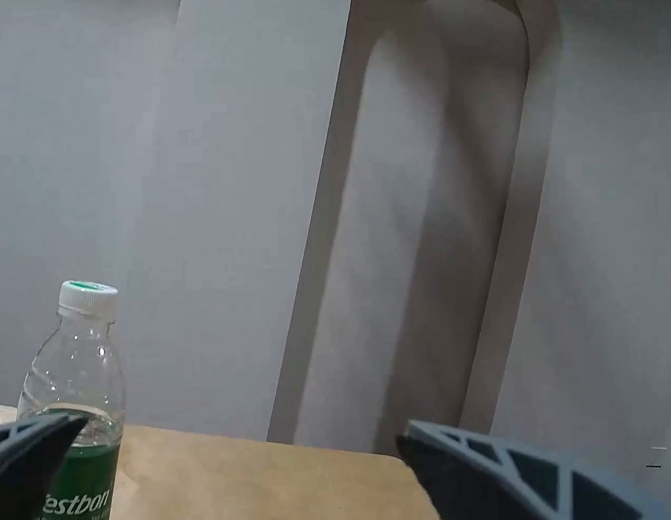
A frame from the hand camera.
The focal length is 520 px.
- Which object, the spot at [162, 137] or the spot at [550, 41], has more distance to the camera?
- The spot at [550, 41]
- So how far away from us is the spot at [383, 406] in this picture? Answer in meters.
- Approx. 1.91m
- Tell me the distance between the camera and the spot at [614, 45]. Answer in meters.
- Approx. 1.95m
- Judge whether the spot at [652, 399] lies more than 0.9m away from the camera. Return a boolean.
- True
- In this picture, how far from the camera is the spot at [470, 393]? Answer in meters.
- Approx. 1.98m
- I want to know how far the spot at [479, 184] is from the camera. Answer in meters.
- Approx. 1.99m
